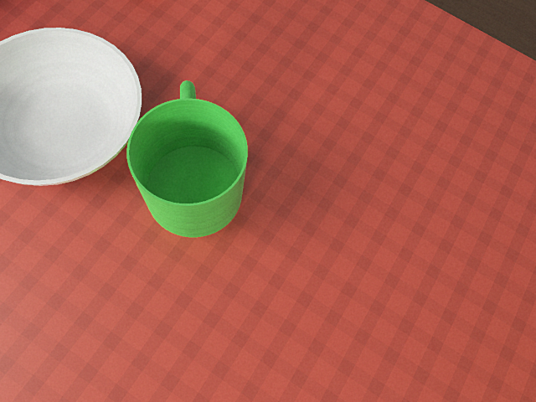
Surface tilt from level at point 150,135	90°
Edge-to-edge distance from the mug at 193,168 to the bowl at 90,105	15 mm
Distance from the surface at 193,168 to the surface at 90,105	99 mm
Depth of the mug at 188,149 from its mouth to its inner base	63 mm
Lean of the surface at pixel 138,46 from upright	90°
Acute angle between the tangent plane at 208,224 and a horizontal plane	89°
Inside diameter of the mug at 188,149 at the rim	70 mm
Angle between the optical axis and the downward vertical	21°
